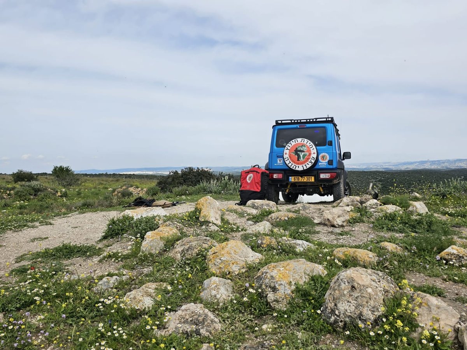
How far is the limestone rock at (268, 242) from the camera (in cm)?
560.9
